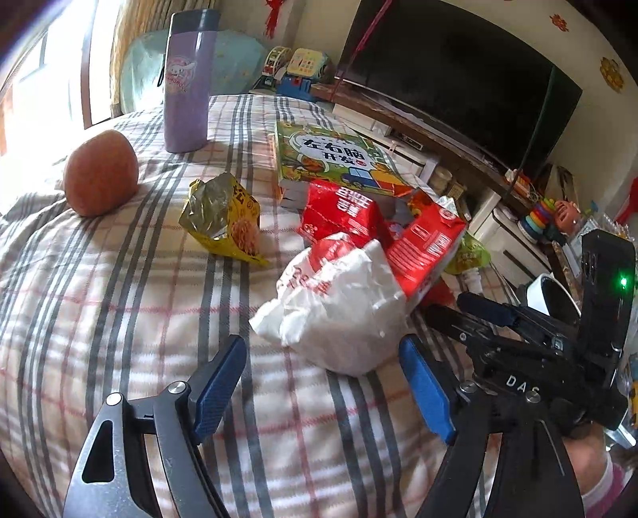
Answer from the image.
Between the crumpled white bag seen at (339, 314) and the yellow wrapper seen at (223, 218), the nearer to the camera turns out to be the crumpled white bag.
Looking through the camera, the plaid blanket seen at (120, 303) is about 13.3 centimetres away.
Judging by eye, the point at (350, 304) is 11.3 centimetres from the camera.
Of the point at (300, 317) and the point at (426, 386), the one with the larger depth is the point at (300, 317).
The distance between the lens and the point at (320, 460) is 11.3 centimetres.
